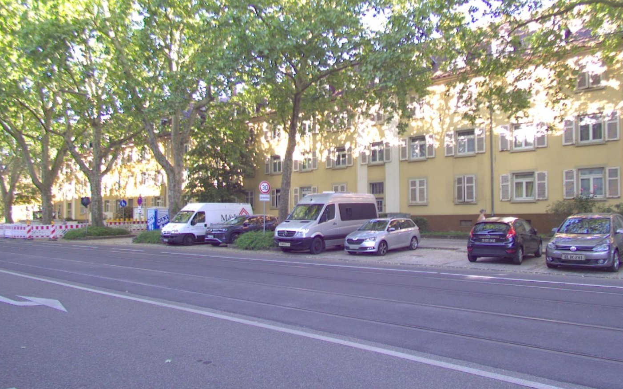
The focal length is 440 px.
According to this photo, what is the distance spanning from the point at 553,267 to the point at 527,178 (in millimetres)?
14469

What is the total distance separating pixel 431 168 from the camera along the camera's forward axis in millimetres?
29392

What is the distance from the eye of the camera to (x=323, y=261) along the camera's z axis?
51.5 feet

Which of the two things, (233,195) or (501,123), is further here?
(233,195)

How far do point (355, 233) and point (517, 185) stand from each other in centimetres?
1351

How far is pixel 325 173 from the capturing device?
116 ft

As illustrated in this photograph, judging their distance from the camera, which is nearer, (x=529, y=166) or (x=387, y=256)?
(x=387, y=256)

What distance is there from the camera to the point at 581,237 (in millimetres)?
11939

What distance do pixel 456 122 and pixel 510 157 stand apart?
4.16 metres

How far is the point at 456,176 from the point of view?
28185 millimetres

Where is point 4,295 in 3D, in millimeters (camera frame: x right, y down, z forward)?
(-5968, 1911, 8808)

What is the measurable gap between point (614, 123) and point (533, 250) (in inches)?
503

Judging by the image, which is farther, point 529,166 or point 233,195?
point 233,195

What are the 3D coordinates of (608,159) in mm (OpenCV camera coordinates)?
(15630, -1775, 22822)

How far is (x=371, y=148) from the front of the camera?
32.7 m

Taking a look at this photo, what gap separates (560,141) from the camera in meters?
24.3

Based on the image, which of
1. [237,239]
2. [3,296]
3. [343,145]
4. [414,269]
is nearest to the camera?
[3,296]

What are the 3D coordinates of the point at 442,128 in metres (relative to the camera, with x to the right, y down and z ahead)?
(8.64, -4.21, 28.97)

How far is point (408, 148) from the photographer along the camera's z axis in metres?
30.6

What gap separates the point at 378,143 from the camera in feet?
106

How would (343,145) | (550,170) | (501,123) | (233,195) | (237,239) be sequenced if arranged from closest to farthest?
(237,239), (550,170), (501,123), (343,145), (233,195)

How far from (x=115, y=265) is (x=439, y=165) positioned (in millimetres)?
21230

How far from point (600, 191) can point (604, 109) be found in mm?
4220
